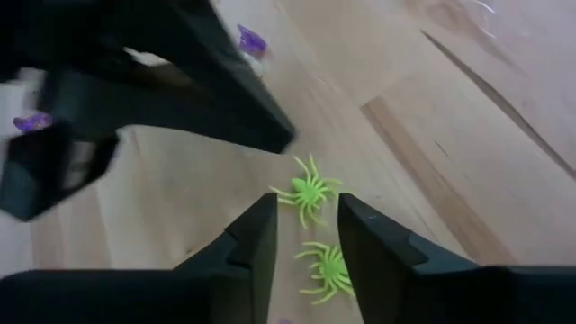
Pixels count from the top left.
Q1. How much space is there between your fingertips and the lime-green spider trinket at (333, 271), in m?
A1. 0.034m

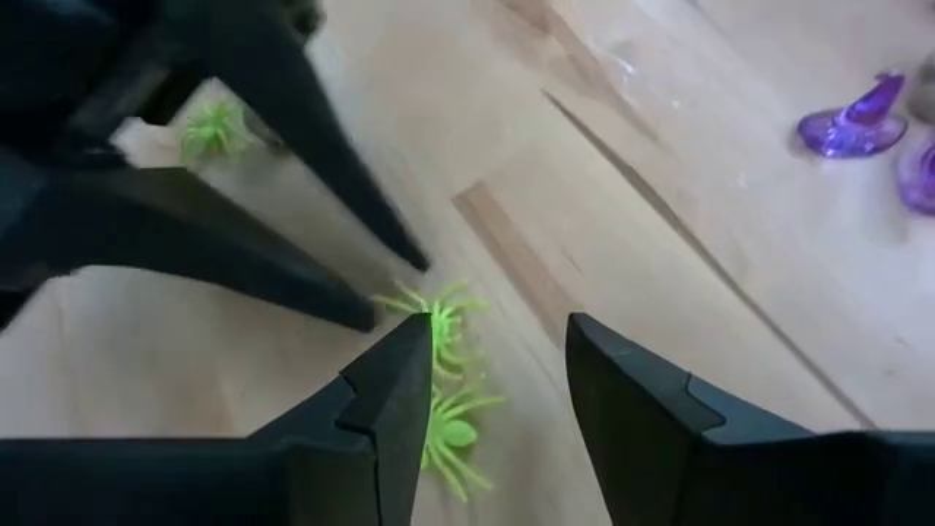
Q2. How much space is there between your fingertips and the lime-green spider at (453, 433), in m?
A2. 0.029m

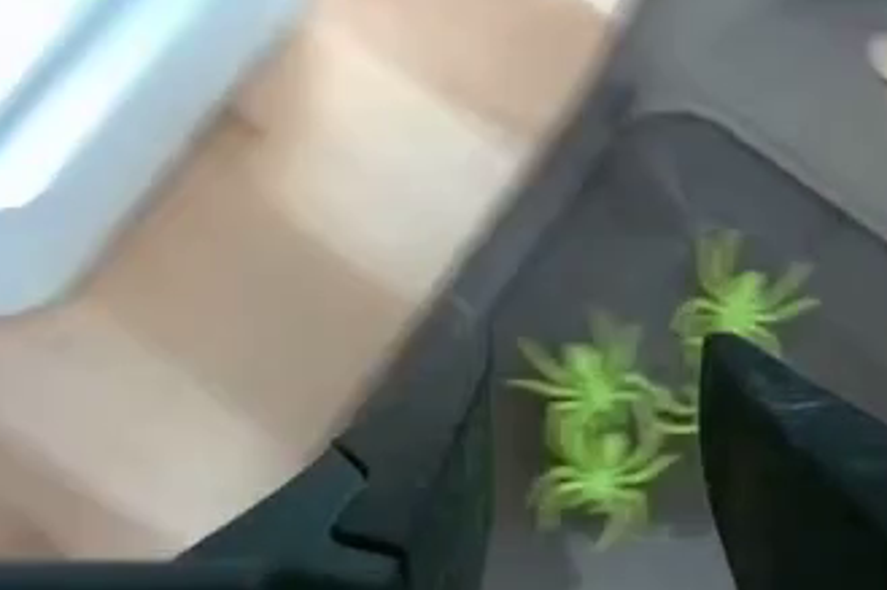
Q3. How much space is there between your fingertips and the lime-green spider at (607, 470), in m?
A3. 0.093m

